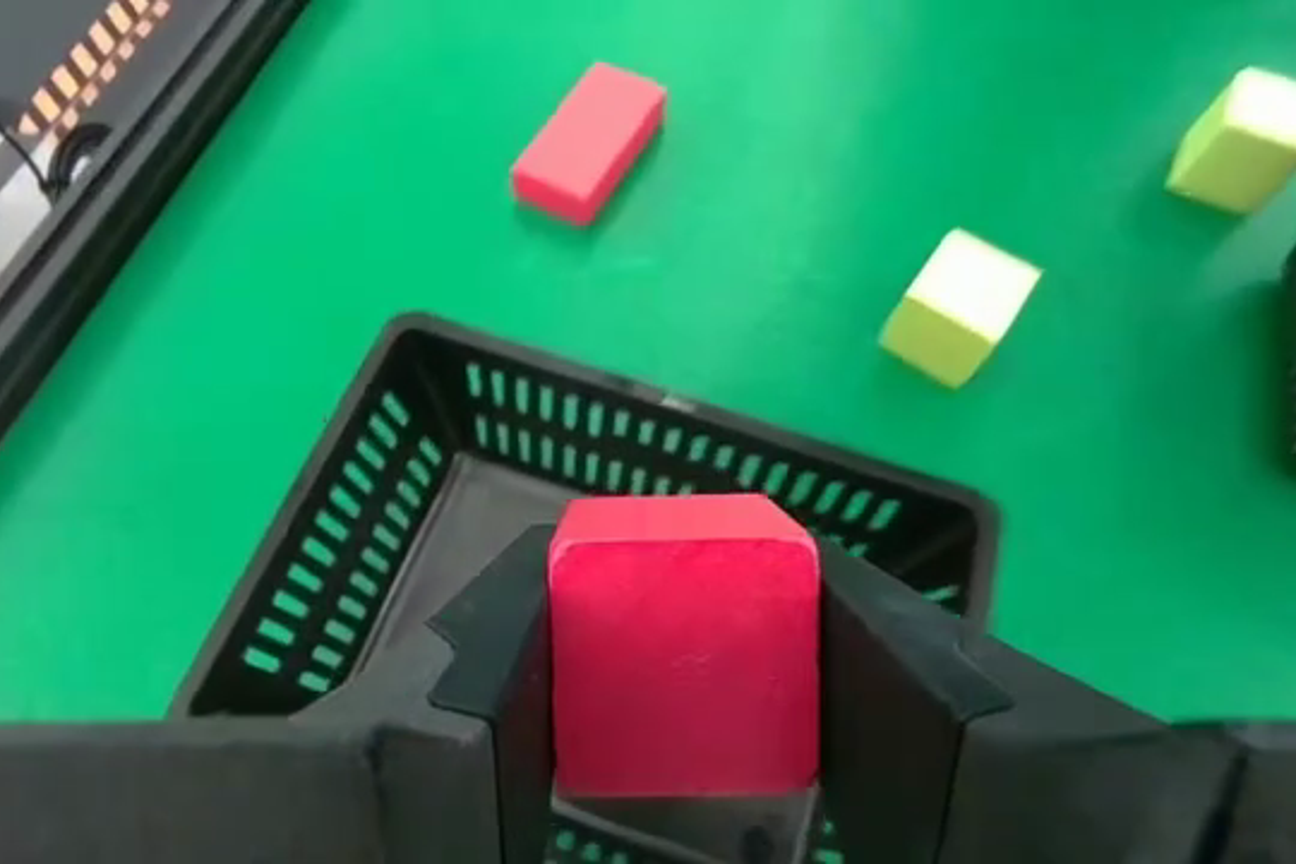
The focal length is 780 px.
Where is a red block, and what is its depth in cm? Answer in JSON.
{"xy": [591, 140], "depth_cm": 27.8}
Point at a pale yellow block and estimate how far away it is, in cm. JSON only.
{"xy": [966, 298], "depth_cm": 22.9}
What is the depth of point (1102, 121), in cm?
29.7
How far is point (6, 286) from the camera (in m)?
0.253
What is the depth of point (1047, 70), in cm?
30.8
